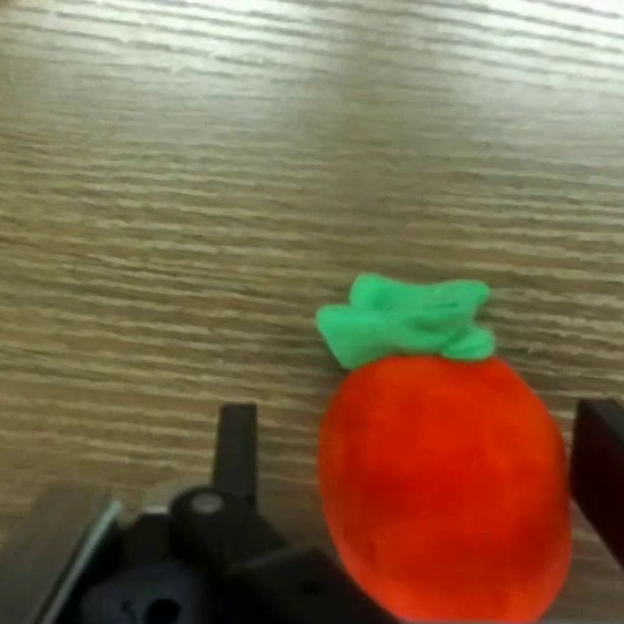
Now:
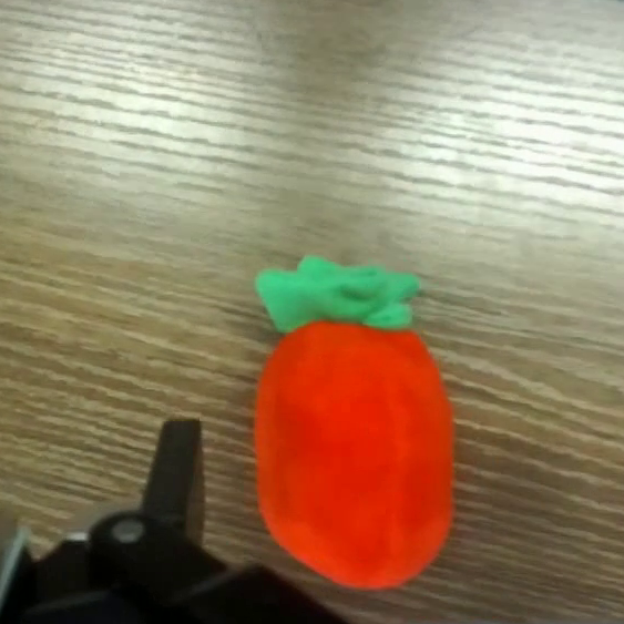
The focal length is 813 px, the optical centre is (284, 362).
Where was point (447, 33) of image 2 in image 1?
out of view
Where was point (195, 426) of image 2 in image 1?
on the gripper
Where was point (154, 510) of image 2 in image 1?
on the gripper
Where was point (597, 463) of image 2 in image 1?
out of view
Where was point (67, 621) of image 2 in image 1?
on the gripper
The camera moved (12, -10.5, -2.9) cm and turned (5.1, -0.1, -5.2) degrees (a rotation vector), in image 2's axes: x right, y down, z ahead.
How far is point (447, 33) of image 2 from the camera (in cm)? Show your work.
In image 1: out of view, so can't triangulate
Depth ≈ 20.4 cm
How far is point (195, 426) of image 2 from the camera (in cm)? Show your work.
In image 1: it moves with the camera, so can't triangulate
Depth ≈ 15.1 cm
